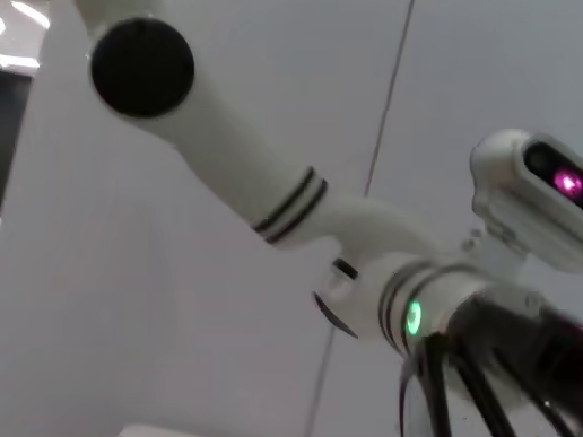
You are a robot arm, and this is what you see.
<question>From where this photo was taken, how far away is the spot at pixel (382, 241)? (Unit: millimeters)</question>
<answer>450 mm.</answer>
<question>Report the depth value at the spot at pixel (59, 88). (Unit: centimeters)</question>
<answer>66.3 cm.</answer>
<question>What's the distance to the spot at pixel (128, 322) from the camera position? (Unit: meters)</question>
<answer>0.675 m.</answer>
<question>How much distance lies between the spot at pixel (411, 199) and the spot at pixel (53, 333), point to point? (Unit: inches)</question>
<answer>14.9 in.</answer>
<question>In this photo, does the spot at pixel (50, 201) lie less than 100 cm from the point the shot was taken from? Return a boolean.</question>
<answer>True</answer>
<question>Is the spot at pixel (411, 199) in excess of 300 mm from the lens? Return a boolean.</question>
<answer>True</answer>
